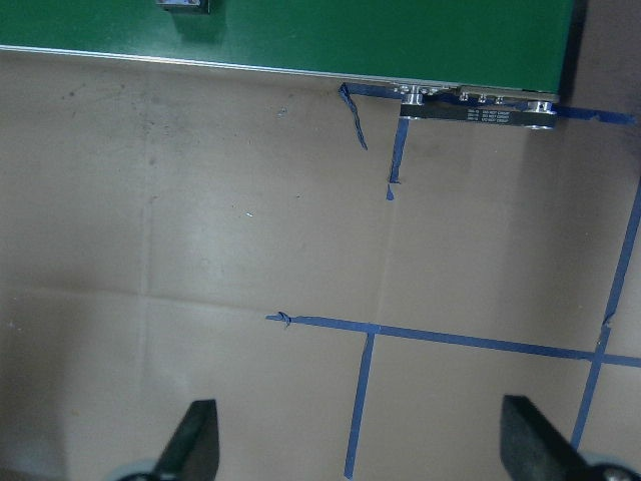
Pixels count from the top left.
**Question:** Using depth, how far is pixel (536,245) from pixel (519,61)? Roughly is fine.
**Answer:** 19 centimeters

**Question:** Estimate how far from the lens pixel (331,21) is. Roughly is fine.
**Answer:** 37 centimeters

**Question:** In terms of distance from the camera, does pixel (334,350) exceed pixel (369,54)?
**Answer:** yes

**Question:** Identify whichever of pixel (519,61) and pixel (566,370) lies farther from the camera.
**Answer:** pixel (566,370)

